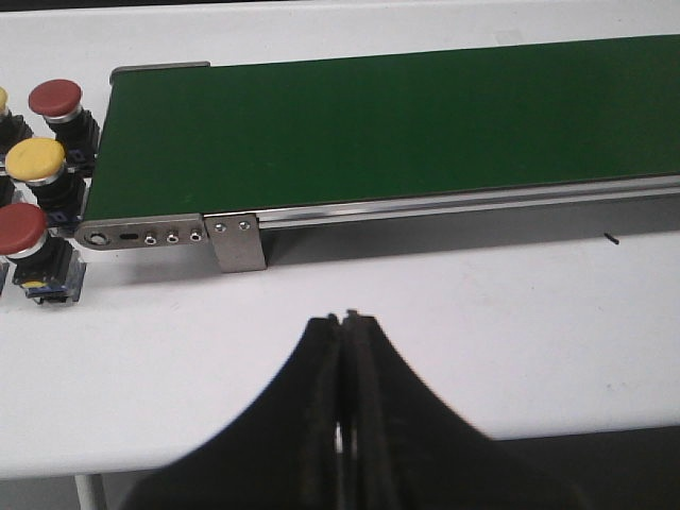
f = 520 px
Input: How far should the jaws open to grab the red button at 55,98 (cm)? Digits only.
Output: 3.7
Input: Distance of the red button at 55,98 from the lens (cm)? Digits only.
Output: 39.6
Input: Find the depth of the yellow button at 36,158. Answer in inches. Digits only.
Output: 14.2
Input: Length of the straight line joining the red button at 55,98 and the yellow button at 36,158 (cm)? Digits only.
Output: 6.1
